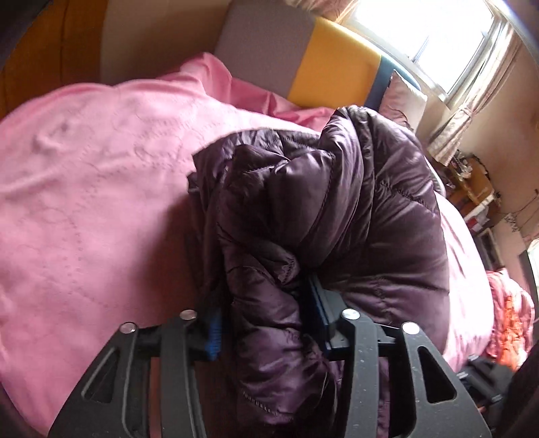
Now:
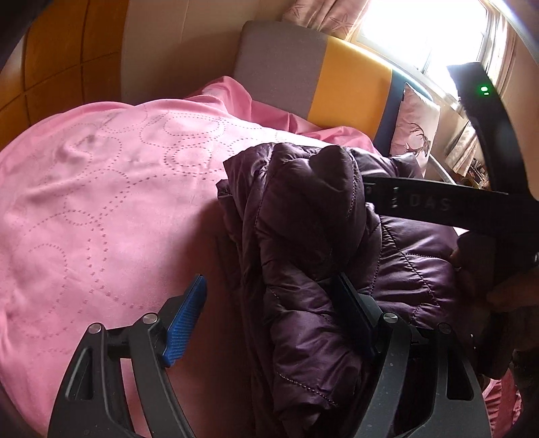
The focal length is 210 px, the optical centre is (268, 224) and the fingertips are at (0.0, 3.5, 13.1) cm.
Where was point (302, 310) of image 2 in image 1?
[265, 325]
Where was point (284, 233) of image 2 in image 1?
[245, 242]
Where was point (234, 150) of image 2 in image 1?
[205, 138]
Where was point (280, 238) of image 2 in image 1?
[242, 245]
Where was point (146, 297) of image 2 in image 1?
[118, 297]
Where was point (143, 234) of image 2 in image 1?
[114, 231]
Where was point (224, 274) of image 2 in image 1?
[192, 273]
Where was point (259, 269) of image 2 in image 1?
[221, 277]
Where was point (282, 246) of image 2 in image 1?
[245, 253]
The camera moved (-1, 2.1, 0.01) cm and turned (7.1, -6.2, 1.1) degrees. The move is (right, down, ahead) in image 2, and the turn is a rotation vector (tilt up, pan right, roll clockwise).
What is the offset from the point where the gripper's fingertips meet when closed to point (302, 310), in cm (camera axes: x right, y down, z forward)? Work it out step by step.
In image 1: (265, 325)
Lens distortion: small
Corrected for the turn = (265, 325) rotated by (-7.1, 6.2, -1.1) degrees = (291, 360)
Shift in y = 360 - 310 = 50 px
Pixels from centre = 360 - 224 = 136 px
Depth = (focal length * move down - pixels from centre * move ahead) / shift = (210 * 2.1 - 136 * 0.01) / 50 = (441 - 1.36) / 50 = 439.64 / 50 = 8.8 cm
Right of the camera ~ 1.5 cm
Down from the camera ~ 3.9 cm
From the fingertips = (right, down, depth) - fingertips = (1.5, 3.9, 8.8) - (0.0, 3.5, 13.1) = (1.5, 0.4, -4.3) cm
Between the fingers? maybe
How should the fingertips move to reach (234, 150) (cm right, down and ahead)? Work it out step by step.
In image 1: (205, 138)
Lens distortion: too large to triangulate
Estimated depth ~ 28.2 cm
Right of the camera ~ -4.7 cm
Down from the camera ~ -10.5 cm
From the fingertips = (right, down, depth) - fingertips = (-4.7, -10.5, 28.2) - (0.0, 3.5, 13.1) = (-4.7, -14.0, 15.1) cm
Between the fingers? no
